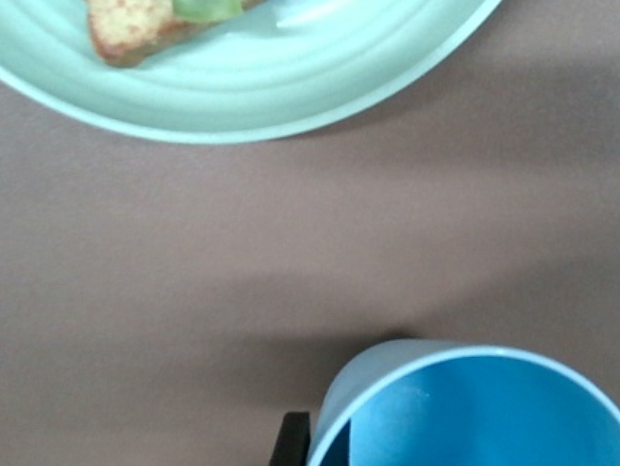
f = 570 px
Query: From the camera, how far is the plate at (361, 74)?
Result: Approximately 16.0 cm.
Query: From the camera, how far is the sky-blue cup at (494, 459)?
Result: Approximately 18.2 cm.
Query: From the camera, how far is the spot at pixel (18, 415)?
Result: Approximately 21.7 cm.
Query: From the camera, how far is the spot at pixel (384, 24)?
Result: Approximately 16.3 cm.
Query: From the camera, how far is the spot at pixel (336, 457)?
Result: Approximately 13.2 cm.
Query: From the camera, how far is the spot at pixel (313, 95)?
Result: Approximately 16.3 cm.
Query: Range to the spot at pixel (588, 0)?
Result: 16.4 cm from the camera.
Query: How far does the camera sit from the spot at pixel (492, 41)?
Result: 17.0 cm or so.
